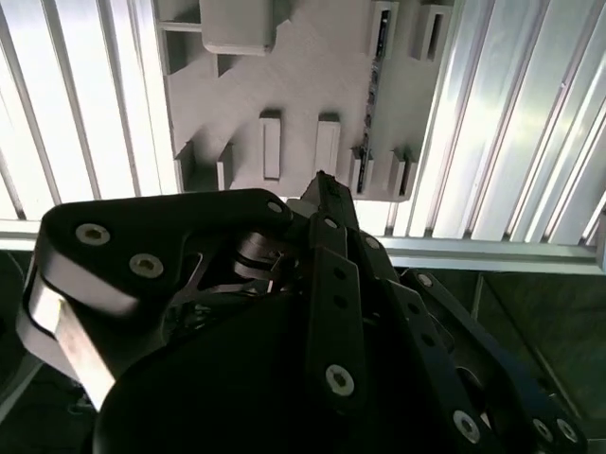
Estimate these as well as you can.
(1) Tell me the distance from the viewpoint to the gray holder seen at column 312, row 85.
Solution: Approx. 292mm
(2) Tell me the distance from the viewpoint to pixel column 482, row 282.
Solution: Approx. 1315mm
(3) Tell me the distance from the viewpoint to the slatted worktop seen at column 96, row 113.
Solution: Approx. 311mm
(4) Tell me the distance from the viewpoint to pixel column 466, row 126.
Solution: Approx. 313mm
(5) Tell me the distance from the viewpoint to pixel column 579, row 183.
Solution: Approx. 339mm
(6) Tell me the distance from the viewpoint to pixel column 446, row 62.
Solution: Approx. 286mm
